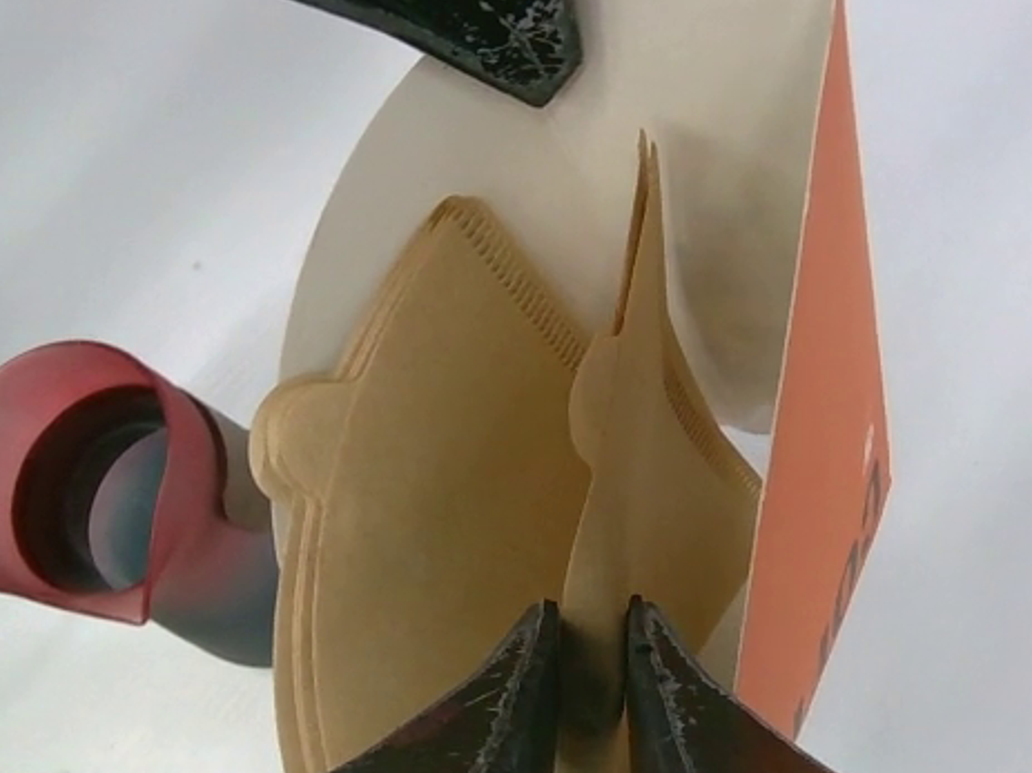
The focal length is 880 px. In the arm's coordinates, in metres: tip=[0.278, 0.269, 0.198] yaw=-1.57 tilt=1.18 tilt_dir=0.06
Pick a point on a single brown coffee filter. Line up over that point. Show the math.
Single brown coffee filter: at (649, 453)
Going straight down, the gripper lands at: (593, 620)
Error right in the image ~ 0.009 m
Error up in the image ~ 0.032 m
Image right, in the arm's axes = (cos(yaw), sin(yaw)) = (cos(-1.57), sin(-1.57)) = (0.001, -1.000)
Image up, in the arm's axes = (-sin(yaw), cos(yaw)) = (1.000, 0.001)
Move = error right * image right + error up * image up = 0.009 * (0.001, -1.000) + 0.032 * (1.000, 0.001) = (0.032, -0.009) m
Target = tip + move = (0.278, 0.269) + (0.032, -0.009) = (0.310, 0.260) m
Length of the move = sqrt(0.032**2 + (-0.009)**2) = 0.033 m
Lined up already (within 0.02 m)? 0.033 >= 0.02, so no
